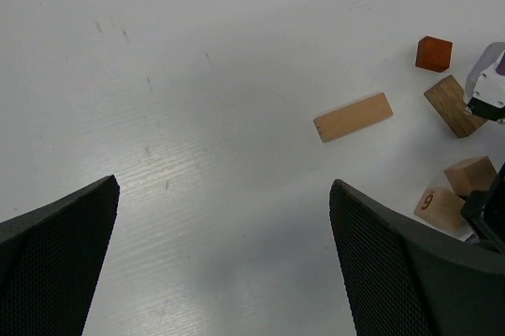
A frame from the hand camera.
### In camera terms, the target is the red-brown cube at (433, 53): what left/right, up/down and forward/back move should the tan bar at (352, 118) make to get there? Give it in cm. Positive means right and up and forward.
[+8.9, +6.8, +1.4]

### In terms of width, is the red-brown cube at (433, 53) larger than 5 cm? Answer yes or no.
no

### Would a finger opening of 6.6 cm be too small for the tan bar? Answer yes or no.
no

